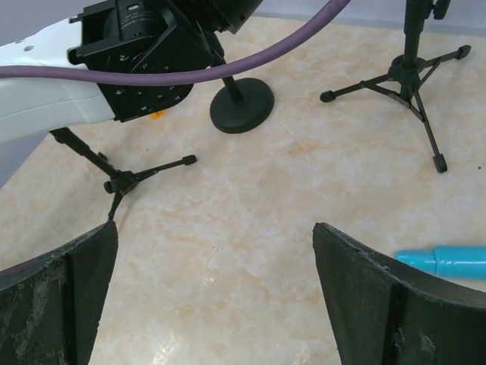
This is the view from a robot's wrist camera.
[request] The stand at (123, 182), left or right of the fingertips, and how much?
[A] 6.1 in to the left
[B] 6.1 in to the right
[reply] A
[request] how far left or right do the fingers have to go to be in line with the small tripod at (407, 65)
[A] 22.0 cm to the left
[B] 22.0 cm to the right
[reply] B
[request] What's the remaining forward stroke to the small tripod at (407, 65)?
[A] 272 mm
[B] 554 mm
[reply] A
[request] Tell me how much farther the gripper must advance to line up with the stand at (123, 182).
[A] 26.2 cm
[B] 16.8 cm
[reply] A
